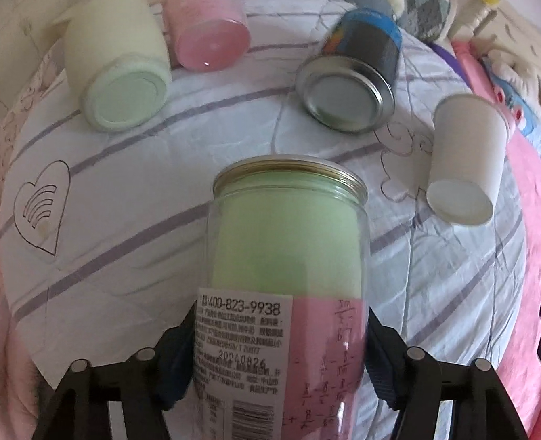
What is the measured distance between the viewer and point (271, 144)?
151 millimetres

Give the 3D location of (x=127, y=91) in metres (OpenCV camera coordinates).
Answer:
(-0.082, -0.076, 0.113)

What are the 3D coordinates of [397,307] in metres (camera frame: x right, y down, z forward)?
(0.076, 0.051, 0.129)

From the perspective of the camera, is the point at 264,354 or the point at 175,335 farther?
the point at 175,335

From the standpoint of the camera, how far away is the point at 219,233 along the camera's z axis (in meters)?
0.08

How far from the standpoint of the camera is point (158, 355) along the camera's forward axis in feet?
0.23

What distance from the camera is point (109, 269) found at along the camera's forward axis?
4.48 inches

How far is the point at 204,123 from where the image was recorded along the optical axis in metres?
0.15

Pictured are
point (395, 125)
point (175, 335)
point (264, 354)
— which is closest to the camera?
point (264, 354)

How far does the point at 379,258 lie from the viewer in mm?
137

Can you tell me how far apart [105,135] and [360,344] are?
0.614 feet

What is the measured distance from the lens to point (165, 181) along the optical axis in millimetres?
133

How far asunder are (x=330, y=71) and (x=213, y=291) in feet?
0.42

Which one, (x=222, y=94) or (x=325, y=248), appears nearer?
(x=325, y=248)

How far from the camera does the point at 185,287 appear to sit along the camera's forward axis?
11.8cm

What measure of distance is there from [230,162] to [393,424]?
0.20 metres

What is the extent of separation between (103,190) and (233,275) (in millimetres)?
111

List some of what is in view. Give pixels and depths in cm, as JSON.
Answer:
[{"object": "round striped table", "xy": [426, 281], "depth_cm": 13.7}]
